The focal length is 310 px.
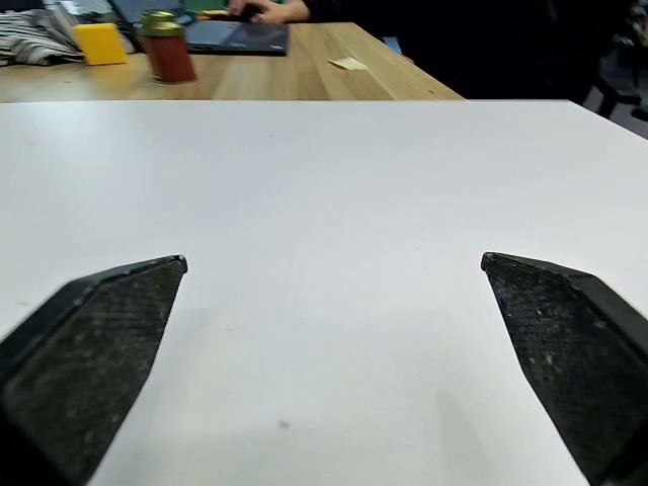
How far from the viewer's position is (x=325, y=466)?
90mm

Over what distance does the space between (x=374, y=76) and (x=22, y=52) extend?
54.3 centimetres

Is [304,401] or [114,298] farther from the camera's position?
[304,401]

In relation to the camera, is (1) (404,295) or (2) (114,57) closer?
(1) (404,295)

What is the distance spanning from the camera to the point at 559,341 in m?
0.068

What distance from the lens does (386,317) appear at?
131 mm

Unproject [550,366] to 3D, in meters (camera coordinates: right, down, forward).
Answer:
(0.051, 0.026, 0.071)

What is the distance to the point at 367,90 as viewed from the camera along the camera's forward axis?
0.426 m

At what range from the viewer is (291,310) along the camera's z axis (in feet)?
0.432

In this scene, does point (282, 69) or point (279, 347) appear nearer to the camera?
point (279, 347)

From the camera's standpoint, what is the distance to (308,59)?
56.4cm

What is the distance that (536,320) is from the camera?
0.076 meters

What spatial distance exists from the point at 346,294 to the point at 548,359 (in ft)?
0.265

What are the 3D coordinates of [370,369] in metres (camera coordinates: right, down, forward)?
(0.015, 0.043, 0.114)

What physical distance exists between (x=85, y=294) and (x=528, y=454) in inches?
5.02

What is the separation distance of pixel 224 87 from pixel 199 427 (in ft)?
1.429

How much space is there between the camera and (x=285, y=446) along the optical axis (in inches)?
3.67
